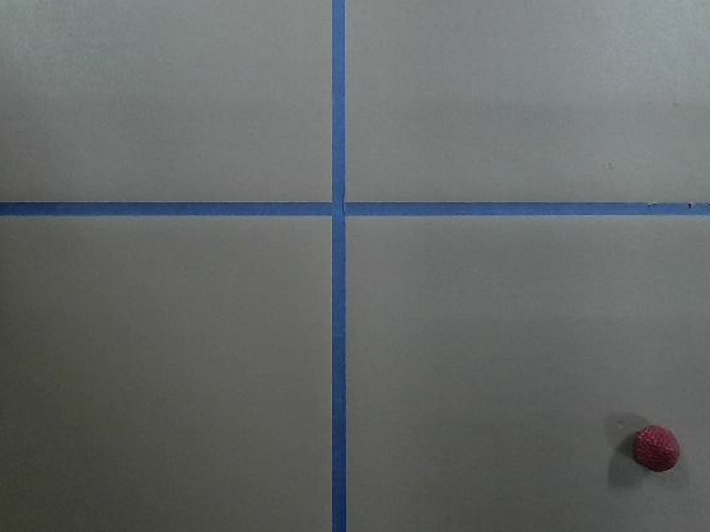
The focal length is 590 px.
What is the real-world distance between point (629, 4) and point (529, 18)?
0.079 metres

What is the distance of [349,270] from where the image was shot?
1.429 ft

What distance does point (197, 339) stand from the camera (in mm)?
432

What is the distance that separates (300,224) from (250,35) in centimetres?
14.9

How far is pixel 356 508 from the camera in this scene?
1.389 feet

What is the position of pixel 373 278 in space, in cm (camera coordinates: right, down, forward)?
(1.4, 0.9, 43.5)

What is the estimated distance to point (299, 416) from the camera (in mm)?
428

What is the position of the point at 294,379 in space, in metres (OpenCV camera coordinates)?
(-0.044, 0.082, 0.430)

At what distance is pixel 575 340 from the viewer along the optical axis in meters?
0.432

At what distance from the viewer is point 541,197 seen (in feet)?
1.442

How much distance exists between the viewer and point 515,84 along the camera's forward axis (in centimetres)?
44.6

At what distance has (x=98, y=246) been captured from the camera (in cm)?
43.7

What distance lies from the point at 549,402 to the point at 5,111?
0.454 meters

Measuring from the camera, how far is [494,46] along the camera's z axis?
1.469 feet

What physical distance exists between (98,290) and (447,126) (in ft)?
0.930

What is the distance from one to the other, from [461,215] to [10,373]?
34.6 cm

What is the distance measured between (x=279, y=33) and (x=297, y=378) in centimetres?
25.8

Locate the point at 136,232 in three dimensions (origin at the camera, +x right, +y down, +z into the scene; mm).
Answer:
(-160, -25, 438)
